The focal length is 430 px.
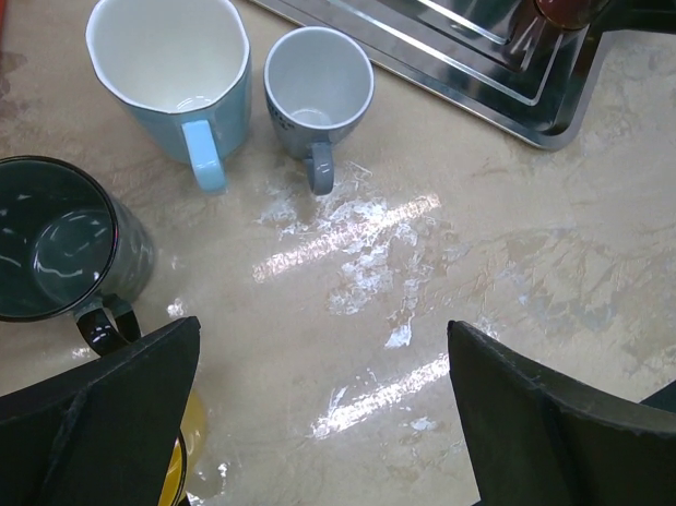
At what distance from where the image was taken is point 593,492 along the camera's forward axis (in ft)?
0.202

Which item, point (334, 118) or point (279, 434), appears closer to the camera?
point (279, 434)

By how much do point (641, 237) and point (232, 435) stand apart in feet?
1.276

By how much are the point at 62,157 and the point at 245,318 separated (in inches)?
7.14

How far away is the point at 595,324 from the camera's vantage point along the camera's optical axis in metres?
0.359

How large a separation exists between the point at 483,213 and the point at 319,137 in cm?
16.6

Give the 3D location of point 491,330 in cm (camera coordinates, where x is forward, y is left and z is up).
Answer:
(34.4, -12.6, -6.4)

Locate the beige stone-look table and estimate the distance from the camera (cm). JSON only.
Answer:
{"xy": [557, 266], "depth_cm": 36.2}

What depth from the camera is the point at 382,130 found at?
0.359 meters

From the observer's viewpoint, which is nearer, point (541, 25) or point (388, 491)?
point (388, 491)

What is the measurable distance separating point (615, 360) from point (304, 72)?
345mm

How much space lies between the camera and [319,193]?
287 mm

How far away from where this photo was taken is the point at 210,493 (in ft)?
0.970

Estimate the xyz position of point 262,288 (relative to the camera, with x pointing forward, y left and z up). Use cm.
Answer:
(32.4, 5.7, -2.7)

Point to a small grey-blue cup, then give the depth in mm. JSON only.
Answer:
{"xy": [317, 87], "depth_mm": 314}

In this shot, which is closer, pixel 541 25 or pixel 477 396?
pixel 477 396

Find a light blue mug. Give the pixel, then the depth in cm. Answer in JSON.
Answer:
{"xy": [176, 76], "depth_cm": 29.2}

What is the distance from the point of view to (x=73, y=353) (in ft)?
0.977

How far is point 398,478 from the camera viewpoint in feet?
1.035

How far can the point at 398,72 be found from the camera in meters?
0.361

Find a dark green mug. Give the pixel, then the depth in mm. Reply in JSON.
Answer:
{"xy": [55, 239], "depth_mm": 296}
